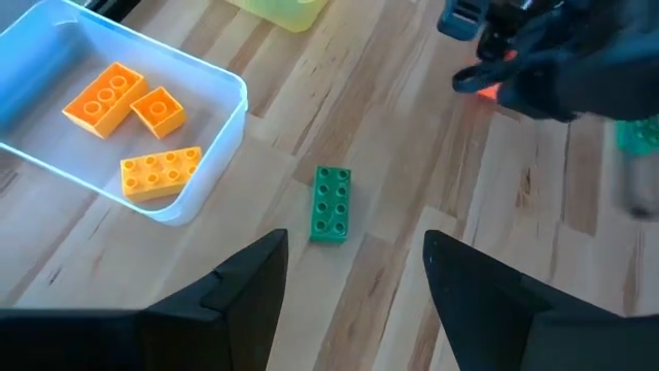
**If image x increased to the left instead, would the x of the green block at (331, 211) minus the x of the orange block at (159, 109) be negative or positive?**
negative

**From the camera's spot, on which side of the green block at (331, 211) should I tell someone to look for the yellow-orange block at (99, 108), right or left?**
left

**In top-left-origin pixel coordinates, is the y of the green block at (331, 211) minus the y of the orange block at (159, 109) positive or negative?**
positive

**If this photo were rotated 180 degrees, which side would the orange block at (159, 109) be on, left or right?**
right

**Suppose a robot drags the yellow-orange block at (99, 108) a little to the right. Relative to the image, is that away from the centre or toward the centre?**
toward the centre

